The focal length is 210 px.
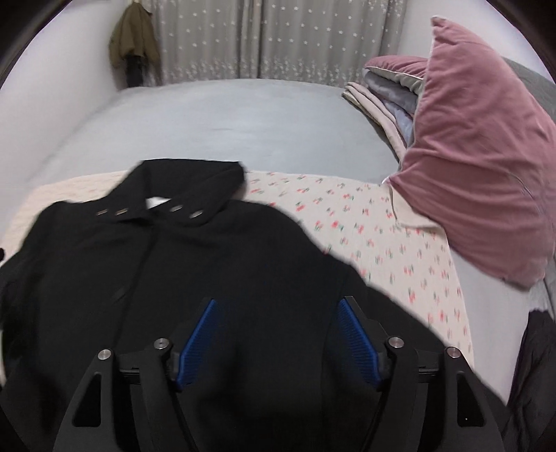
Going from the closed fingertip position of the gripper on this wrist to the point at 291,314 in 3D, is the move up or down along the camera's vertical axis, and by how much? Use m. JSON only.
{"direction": "down", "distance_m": 0.030}

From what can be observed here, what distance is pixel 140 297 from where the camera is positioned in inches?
7.43

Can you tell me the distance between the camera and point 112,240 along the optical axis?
221 millimetres

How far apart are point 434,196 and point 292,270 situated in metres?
0.247

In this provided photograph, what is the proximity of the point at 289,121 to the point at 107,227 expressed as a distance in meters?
0.482

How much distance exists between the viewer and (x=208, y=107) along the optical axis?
1.781 feet

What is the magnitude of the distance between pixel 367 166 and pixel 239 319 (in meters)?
0.379

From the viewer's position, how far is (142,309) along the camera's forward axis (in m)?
0.182

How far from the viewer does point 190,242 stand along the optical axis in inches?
8.99

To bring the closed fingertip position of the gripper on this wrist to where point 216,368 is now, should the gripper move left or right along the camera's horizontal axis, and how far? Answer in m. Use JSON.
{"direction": "left", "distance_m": 0.055}

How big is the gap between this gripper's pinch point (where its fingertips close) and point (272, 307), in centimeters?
7.3

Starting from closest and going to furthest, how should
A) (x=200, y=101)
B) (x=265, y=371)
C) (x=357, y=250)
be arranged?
(x=265, y=371) → (x=357, y=250) → (x=200, y=101)

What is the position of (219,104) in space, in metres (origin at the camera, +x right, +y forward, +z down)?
(-0.188, 0.561, -0.443)

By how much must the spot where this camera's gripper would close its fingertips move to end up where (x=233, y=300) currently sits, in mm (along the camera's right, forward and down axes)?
(-44, 69, 17)

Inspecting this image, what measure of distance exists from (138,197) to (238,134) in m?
0.274

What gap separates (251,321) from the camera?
189mm

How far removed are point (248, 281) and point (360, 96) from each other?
763mm

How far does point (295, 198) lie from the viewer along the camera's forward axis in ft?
1.040

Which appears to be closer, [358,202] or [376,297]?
[376,297]

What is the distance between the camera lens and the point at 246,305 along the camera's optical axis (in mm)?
196

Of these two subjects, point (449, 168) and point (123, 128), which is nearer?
point (449, 168)

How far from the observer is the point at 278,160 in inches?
14.80

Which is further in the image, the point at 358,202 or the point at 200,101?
the point at 200,101

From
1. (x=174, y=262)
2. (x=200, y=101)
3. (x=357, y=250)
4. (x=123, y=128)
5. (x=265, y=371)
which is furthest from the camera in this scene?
(x=200, y=101)

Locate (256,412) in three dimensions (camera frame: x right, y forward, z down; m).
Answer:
(-0.019, 0.139, 0.141)

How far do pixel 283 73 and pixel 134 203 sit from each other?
1877 mm

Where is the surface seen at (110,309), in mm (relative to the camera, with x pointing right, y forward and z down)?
(-183, 173, 71)
